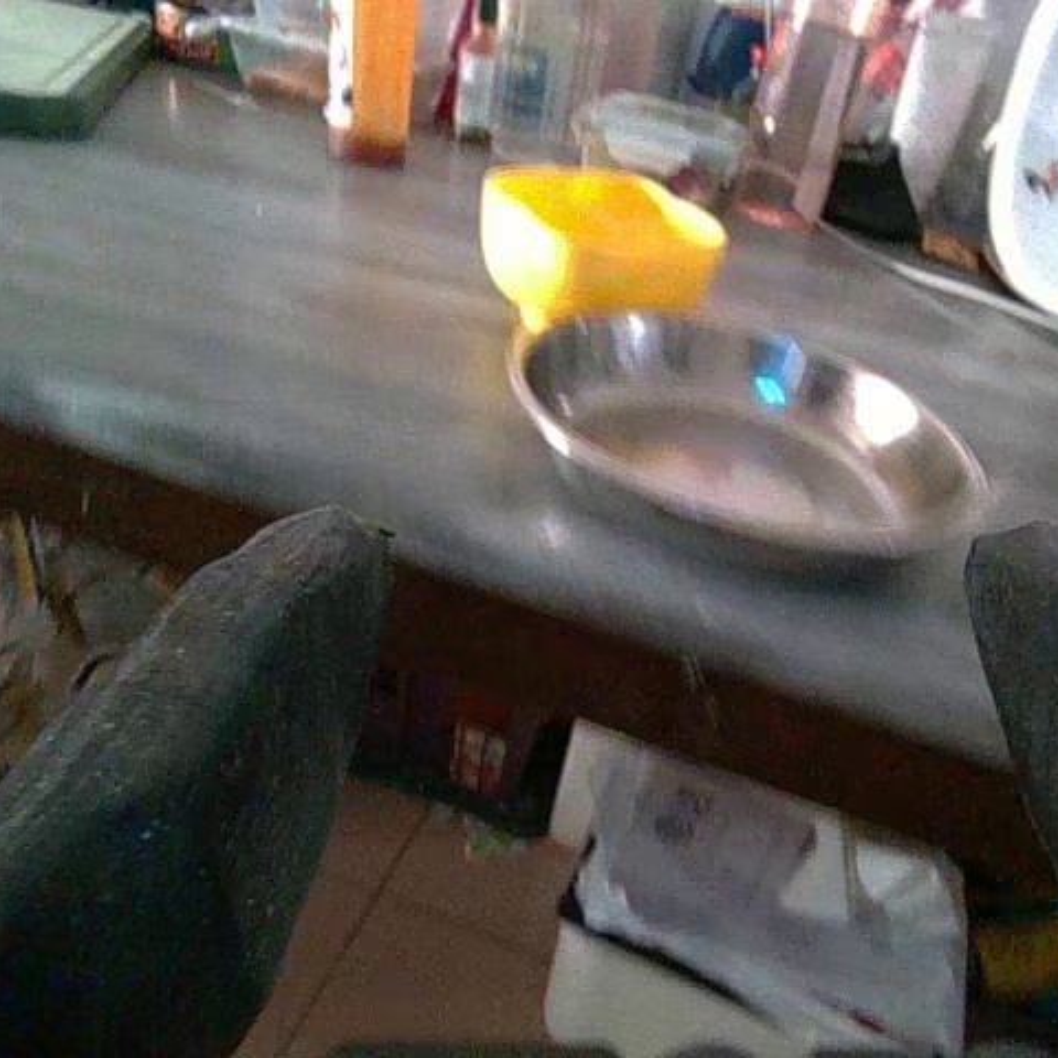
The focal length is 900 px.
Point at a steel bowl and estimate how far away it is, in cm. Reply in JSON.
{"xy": [765, 441], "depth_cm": 32.6}
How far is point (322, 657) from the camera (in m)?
0.08
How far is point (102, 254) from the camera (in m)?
0.37
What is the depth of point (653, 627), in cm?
25.6
